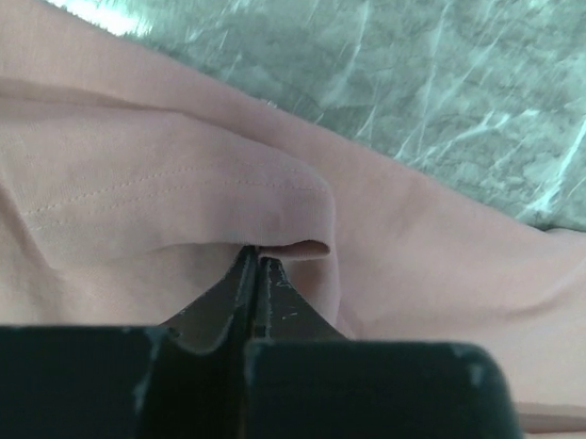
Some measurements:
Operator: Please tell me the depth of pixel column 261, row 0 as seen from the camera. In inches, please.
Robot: 5.5 in
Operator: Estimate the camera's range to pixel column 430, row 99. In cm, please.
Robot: 17.0 cm
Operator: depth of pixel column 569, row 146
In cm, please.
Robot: 19.8 cm
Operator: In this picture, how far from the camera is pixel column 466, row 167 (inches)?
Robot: 7.3 in
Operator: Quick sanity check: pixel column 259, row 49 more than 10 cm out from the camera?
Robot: Yes
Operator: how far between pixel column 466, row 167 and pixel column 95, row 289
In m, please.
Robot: 0.159 m
